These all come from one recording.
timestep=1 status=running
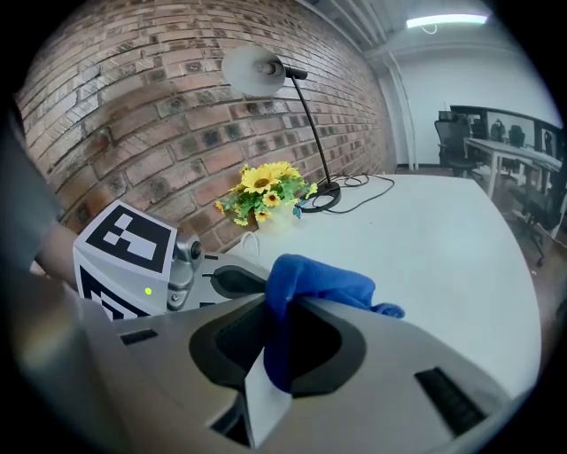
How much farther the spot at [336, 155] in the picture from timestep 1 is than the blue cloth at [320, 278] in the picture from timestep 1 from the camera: 536 mm.
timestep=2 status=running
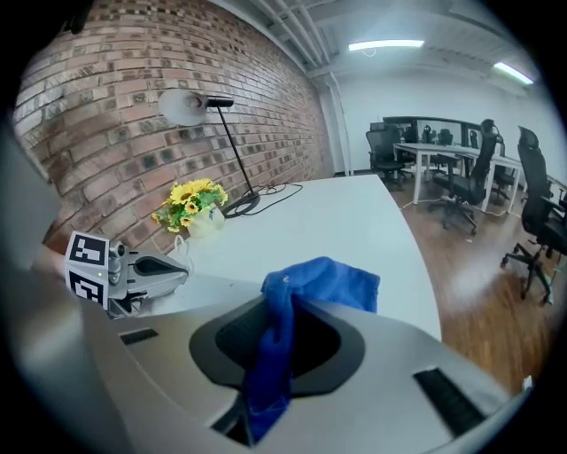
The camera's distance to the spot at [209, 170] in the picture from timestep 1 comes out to 297 mm.
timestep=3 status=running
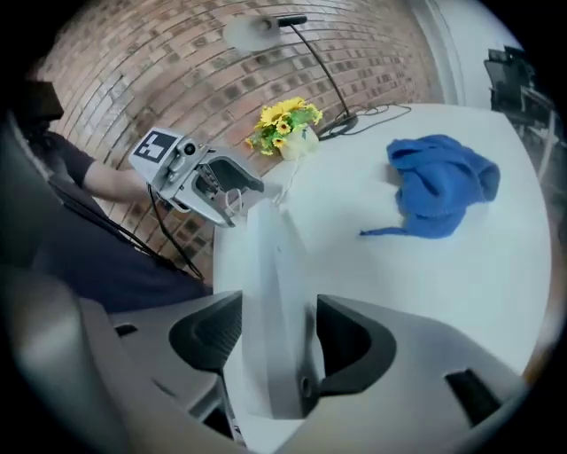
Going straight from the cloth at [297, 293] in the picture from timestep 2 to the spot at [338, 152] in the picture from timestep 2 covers 3690 mm.
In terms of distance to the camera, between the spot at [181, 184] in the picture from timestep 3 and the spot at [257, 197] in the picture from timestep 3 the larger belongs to the spot at [257, 197] in the picture from timestep 3.
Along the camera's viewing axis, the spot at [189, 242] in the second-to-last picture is 377 mm out.
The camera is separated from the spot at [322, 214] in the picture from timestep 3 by 175 mm.
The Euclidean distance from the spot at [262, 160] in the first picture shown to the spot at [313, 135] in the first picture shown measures 302 mm.
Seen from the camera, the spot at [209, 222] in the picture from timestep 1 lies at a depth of 319 mm.
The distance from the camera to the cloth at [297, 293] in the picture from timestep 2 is 94 mm.
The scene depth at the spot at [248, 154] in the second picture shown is 673 mm.
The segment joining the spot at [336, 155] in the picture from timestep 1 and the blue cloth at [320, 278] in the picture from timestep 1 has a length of 729 mm.
